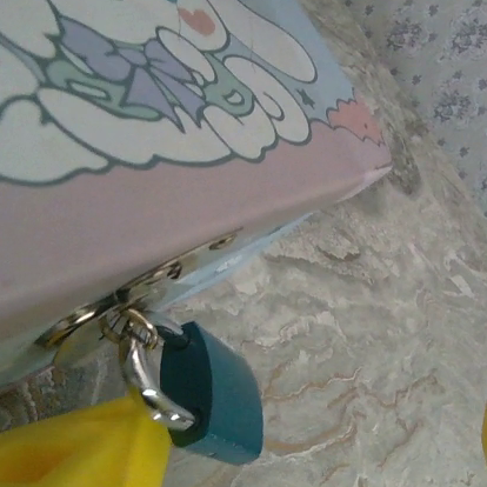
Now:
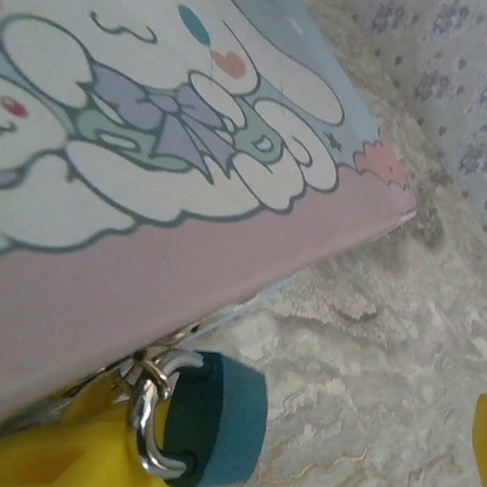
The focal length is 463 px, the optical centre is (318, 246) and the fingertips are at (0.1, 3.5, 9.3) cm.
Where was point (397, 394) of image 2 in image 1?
[382, 325]
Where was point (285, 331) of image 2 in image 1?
[275, 269]
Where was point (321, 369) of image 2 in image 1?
[311, 303]
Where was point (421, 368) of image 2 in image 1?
[404, 303]
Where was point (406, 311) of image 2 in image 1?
[387, 251]
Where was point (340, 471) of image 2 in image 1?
[334, 389]
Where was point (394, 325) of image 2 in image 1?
[377, 264]
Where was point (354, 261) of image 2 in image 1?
[336, 207]
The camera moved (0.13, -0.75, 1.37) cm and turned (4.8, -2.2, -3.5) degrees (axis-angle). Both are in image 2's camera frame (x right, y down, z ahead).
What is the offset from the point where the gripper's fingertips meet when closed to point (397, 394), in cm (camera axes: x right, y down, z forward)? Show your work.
Match in image 1: (382, 325)
Lens distortion: small
Without the rotation = (382, 325) rotated by (-4.8, 2.2, 3.5) degrees = (395, 371)
Parallax in y = 371 - 394 = -23 px
Pixels from centre = 371 - 246 = 125 px
Depth = (focal length * move down - pixels from centre * move ahead) / parallax = (463 * (-0.75) - 125 * 1.37) / (-23) = (-347.25 - 171.25) / (-23) = -518.5 / (-23) = 22.5 cm
Right of the camera = (x - centre x) * depth / focal length = (397 - 318) * 22.5 / 463 = 3.8 cm
Down from the camera = (y - centre y) * depth / focal length = (394 - 246) * 22.5 / 463 = 7.2 cm
Offset = (right, down, depth) - fingertips = (3.8, 7.2, 22.5) - (0.1, 3.5, 9.3) = (3.7, 3.7, 13.2) cm
Between the fingers? no
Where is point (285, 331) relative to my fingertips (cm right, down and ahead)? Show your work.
Match in image 1: (275, 269)
Lens distortion: small
Without the rotation = (275, 269) rotated by (-4.8, 2.2, 3.5) degrees = (290, 306)
Parallax in y = 306 - 331 = -25 px
Pixels from centre = 306 - 246 = 60 px
Depth = (focal length * move down - pixels from centre * move ahead) / parallax = (463 * (-0.75) - 60 * 1.37) / (-25) = (-347.25 - 82.2) / (-25) = -429.45 / (-25) = 17.2 cm
Right of the camera = (x - centre x) * depth / focal length = (285 - 318) * 17.2 / 463 = -1.2 cm
Down from the camera = (y - centre y) * depth / focal length = (331 - 246) * 17.2 / 463 = 3.2 cm
Offset = (right, down, depth) - fingertips = (-1.2, 3.2, 17.2) - (0.1, 3.5, 9.3) = (-1.3, -0.3, 7.9) cm
Between the fingers? no
